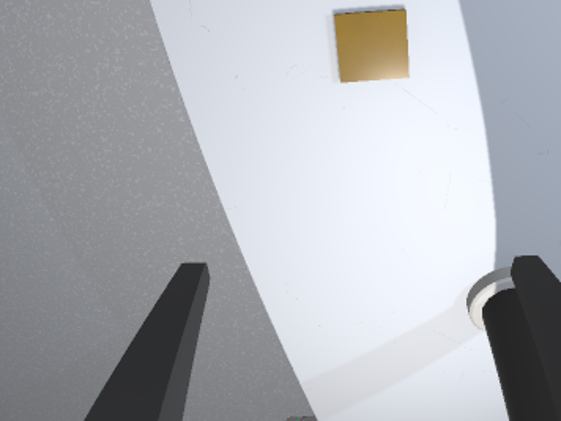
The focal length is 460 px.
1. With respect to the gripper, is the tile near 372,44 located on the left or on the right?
Right.
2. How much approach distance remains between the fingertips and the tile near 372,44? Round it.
Around 27 centimeters.
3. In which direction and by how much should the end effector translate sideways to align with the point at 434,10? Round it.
Right 8 centimeters.
